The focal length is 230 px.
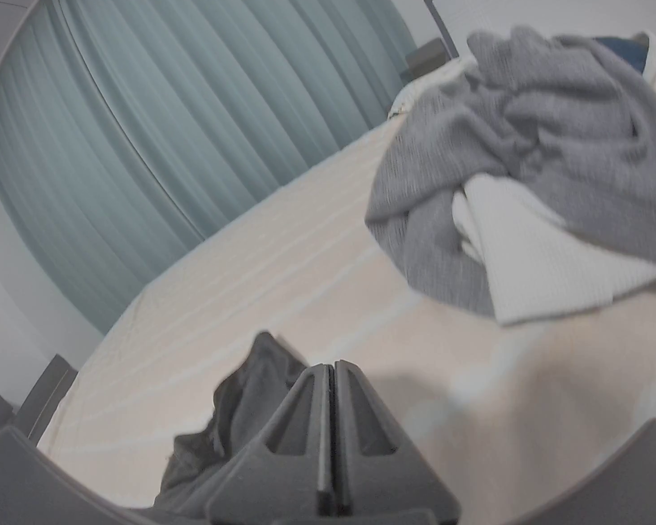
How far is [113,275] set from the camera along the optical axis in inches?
54.72

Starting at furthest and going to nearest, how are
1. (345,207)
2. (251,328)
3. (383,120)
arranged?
(383,120) → (345,207) → (251,328)

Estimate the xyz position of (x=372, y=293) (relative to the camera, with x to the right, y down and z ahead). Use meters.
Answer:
(0.037, 0.025, 0.189)

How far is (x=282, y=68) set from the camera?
959 mm

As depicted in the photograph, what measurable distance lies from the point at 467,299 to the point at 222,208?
140.9 centimetres

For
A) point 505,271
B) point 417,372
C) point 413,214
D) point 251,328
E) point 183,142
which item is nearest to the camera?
point 505,271

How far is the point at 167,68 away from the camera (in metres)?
0.84

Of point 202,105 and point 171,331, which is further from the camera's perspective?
point 202,105

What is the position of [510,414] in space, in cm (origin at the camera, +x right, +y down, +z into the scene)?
(8.2, 7.0, 7.8)

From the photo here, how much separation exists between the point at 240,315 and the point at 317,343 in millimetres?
142

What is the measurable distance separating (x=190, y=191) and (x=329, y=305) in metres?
1.37

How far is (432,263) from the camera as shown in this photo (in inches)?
5.54

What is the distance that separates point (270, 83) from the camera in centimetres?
99.1

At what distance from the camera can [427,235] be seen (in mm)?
147

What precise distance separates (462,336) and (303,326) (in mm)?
130

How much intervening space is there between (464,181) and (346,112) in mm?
1249

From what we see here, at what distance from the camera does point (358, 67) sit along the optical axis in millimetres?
1023

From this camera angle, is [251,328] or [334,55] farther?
[334,55]

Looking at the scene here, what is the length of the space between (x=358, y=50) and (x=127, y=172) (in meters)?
1.55

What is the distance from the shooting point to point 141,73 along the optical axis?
32.07 inches

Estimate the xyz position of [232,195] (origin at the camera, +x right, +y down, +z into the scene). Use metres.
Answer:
(-0.559, -0.383, 1.260)

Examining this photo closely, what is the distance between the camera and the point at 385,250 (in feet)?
0.65
